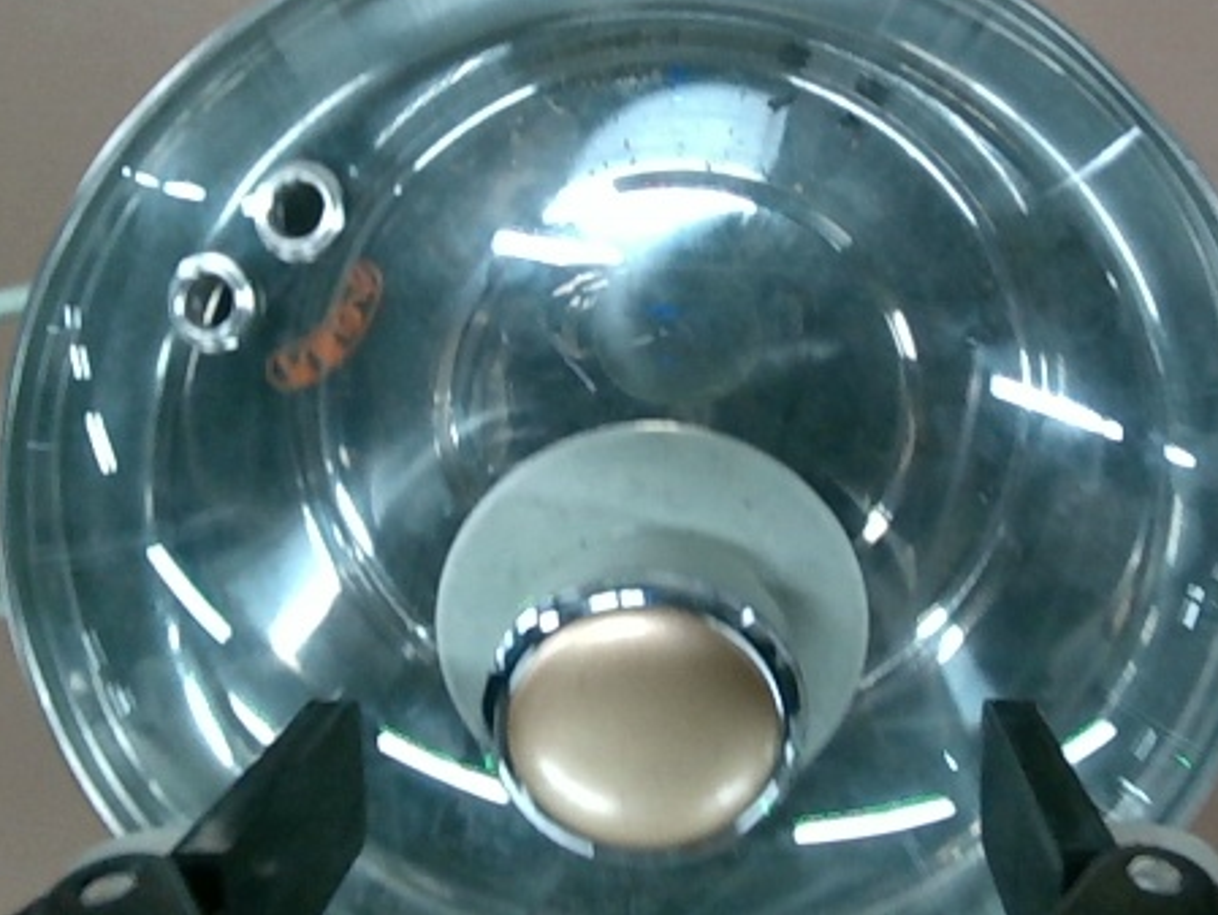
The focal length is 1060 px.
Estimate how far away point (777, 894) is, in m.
0.23
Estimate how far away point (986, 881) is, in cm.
22.0
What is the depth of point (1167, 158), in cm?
19.0
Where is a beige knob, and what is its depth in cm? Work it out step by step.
Position in the image: (646, 729)
Opposite edges: (505, 741), (778, 718)
Size in the image = √((778 - 505)² + (741 - 718)²) = 274 px
Physical size ≈ 3.7 cm
Depth = focal length × physical size / size in the image = 1060 × 3.7 / 274 = 14.3 cm
